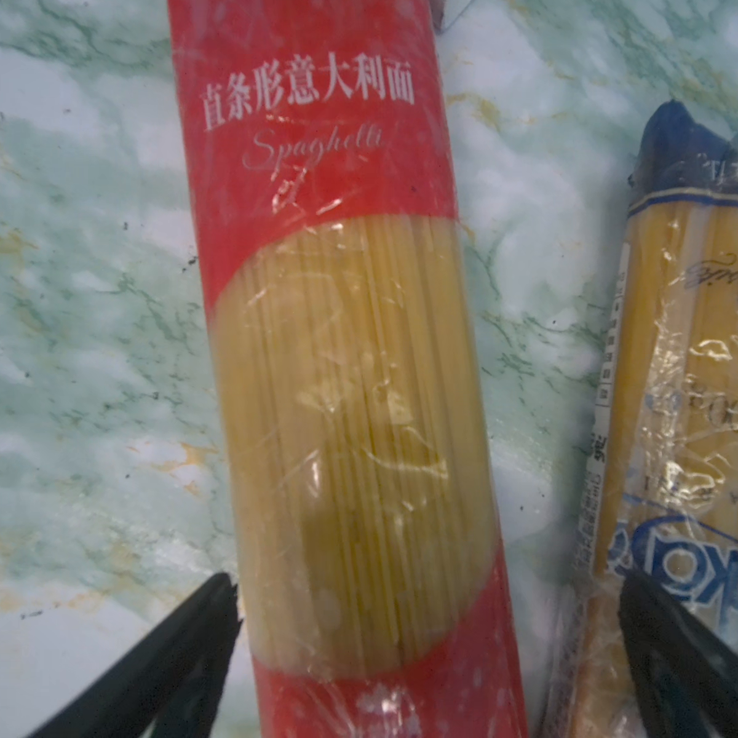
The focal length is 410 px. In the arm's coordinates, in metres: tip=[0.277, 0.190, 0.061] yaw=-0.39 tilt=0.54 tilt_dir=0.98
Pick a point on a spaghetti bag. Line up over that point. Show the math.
Spaghetti bag: pixel (371, 559)
Spot straight below the gripper: (414, 566)
Error right in the picture ≈ -0.012 m
Error up in the picture ≈ 0.003 m
Picture right, in the arm's axes = (cos(yaw), sin(yaw)) = (cos(-0.39), sin(-0.39)) = (0.925, -0.380)
Picture up, in the arm's axes = (-sin(yaw), cos(yaw)) = (0.380, 0.925)
Move = error right × picture right + error up × picture up = -0.012 × (0.925, -0.380) + 0.003 × (0.380, 0.925) = (-0.010, 0.007) m
New position = tip + move = (0.277, 0.190) + (-0.010, 0.007) = (0.267, 0.197) m
Distance to move = √((-0.010)² + 0.007²) = 0.012 m
Lined up to begin with (within 0.02 m)? 0.012 < 0.02, so yes
